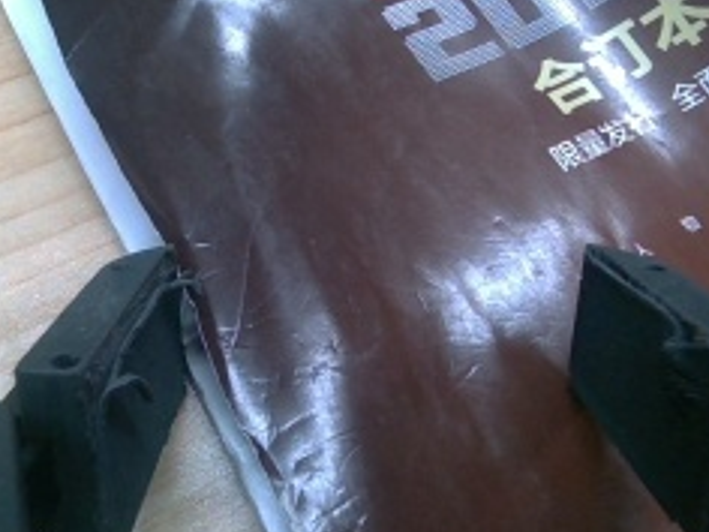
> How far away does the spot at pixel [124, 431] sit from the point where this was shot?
Roughly 0.072 metres
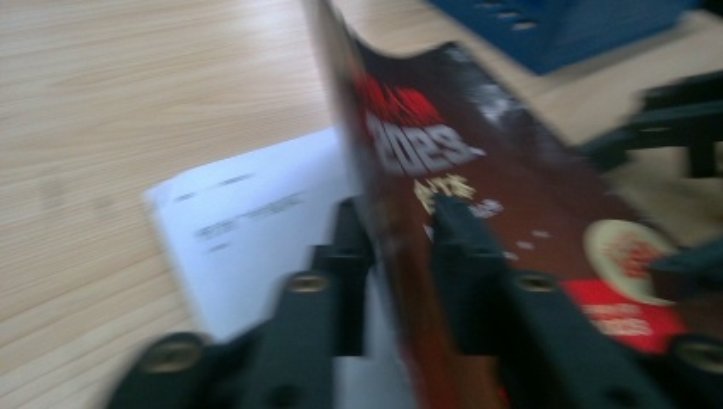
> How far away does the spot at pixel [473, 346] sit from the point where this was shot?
Roughly 0.081 metres
